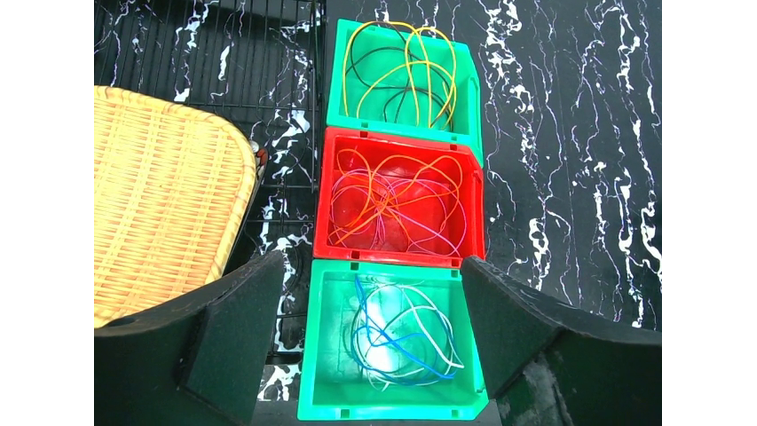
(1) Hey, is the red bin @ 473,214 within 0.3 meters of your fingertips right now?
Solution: Yes
